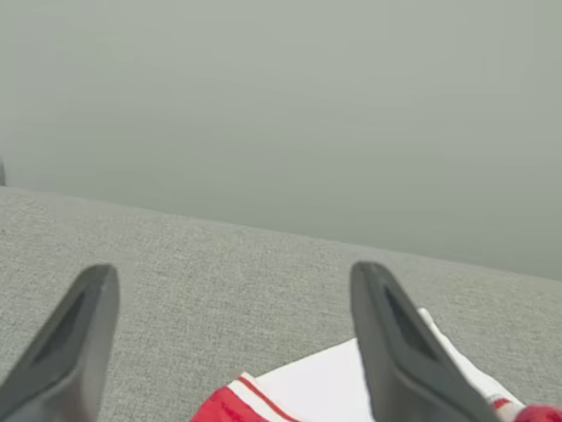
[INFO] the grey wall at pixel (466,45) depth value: 588 mm.
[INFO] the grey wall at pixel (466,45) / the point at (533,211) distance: 199 mm.
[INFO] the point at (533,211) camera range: 668 mm.
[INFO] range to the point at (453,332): 369 mm.
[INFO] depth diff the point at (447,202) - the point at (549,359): 307 mm.
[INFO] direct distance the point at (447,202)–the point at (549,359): 323 mm.
